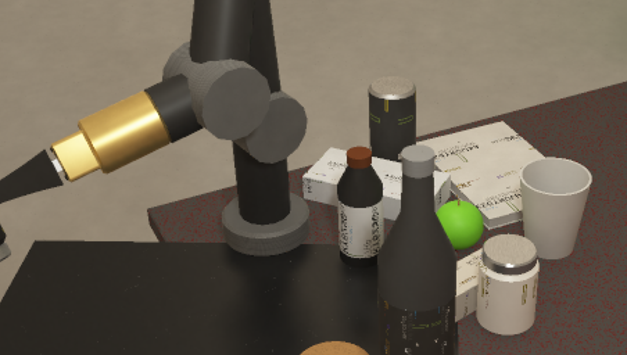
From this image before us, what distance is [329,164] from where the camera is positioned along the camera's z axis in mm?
1425

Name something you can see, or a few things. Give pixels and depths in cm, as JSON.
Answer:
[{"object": "bottle", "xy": [416, 301], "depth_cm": 96.4}, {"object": "book", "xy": [486, 169], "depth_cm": 143.1}]

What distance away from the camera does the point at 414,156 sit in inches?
36.17

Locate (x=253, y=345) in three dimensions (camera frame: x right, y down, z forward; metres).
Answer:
(-0.067, 0.189, 1.169)

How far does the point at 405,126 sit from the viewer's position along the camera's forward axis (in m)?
1.431

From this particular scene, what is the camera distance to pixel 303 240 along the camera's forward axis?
4.349ft

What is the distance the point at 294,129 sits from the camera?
124.5cm

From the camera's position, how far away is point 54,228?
282.2 cm

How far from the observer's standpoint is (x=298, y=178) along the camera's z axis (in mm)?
1467

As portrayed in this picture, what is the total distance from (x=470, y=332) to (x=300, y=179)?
0.395 metres

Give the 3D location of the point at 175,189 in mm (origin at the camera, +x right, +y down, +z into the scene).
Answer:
(-387, 33, 2958)

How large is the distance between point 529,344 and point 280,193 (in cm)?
36.0

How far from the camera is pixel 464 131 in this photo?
60.06 inches
